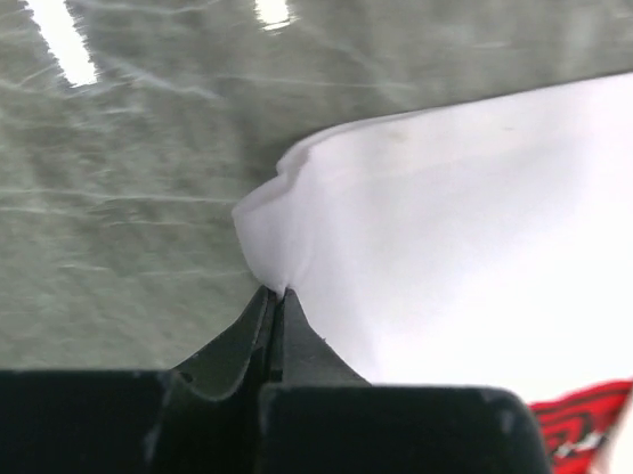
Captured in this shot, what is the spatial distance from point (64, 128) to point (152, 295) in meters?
0.082

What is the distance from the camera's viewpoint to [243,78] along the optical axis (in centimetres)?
16.5

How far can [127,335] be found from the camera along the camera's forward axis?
0.695ft

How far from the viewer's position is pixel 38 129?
158mm

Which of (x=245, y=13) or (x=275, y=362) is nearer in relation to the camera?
(x=275, y=362)

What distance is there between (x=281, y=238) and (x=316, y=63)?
0.074m

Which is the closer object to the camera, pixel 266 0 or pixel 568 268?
pixel 266 0

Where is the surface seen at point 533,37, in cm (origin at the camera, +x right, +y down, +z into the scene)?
(8.7, -8.0, 18.2)

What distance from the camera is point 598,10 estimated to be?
183 millimetres

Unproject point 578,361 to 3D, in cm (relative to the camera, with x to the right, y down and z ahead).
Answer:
(17.4, 8.3, 30.0)

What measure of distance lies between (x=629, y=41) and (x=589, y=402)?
10.03 inches

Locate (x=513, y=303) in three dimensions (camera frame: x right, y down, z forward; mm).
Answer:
(113, 38, 259)

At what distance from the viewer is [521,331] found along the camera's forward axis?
0.892ft

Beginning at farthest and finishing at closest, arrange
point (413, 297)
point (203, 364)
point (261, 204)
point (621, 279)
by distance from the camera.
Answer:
point (621, 279)
point (413, 297)
point (261, 204)
point (203, 364)

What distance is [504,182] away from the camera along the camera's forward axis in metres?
0.216

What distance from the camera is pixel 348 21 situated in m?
0.163

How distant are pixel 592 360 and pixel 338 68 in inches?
10.42

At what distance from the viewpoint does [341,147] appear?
0.615ft

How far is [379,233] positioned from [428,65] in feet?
0.251

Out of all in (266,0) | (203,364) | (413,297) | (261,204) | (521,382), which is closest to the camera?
(203,364)

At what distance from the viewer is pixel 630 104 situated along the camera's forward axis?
8.19 inches

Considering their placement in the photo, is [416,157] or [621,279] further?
[621,279]
